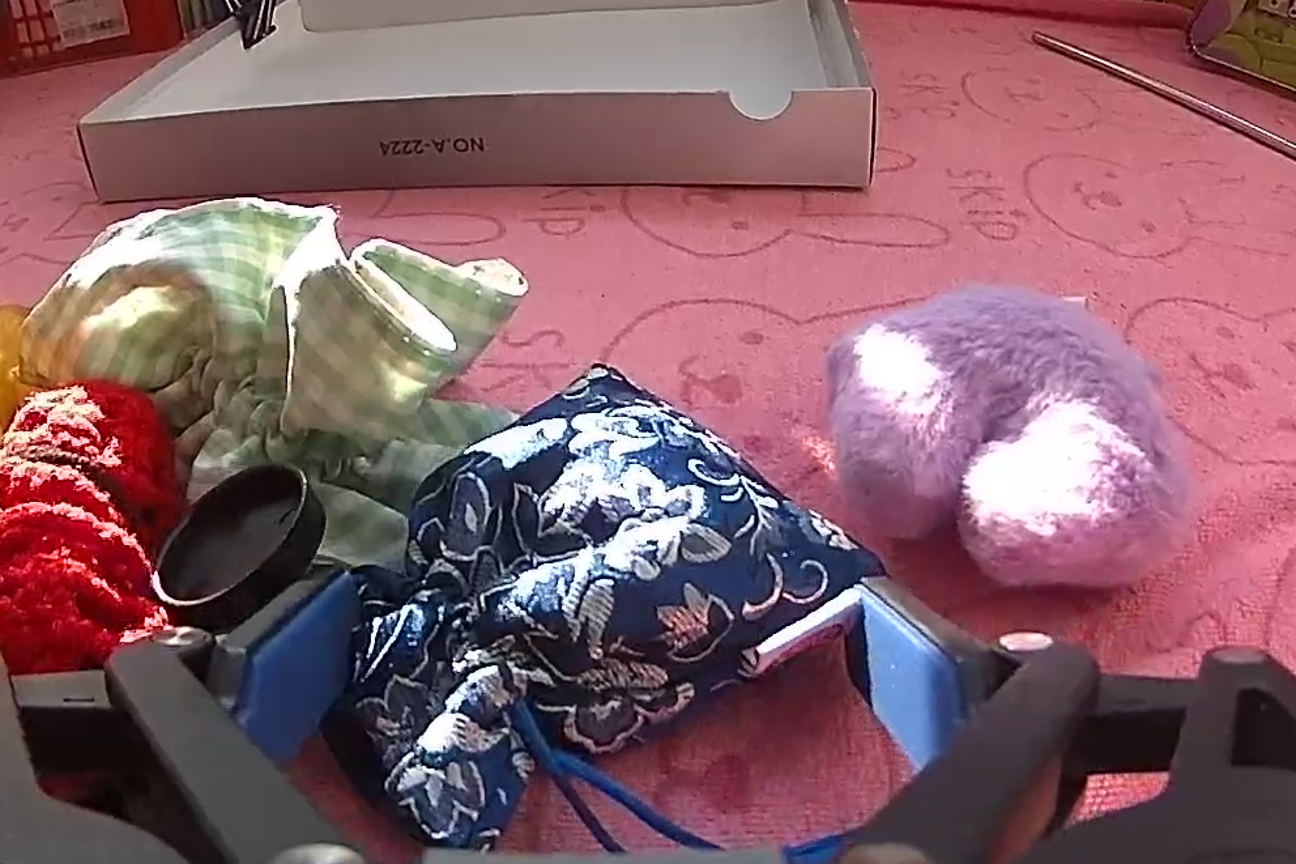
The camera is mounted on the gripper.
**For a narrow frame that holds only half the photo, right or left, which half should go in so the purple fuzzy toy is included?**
right

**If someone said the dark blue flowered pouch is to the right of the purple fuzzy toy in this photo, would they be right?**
no

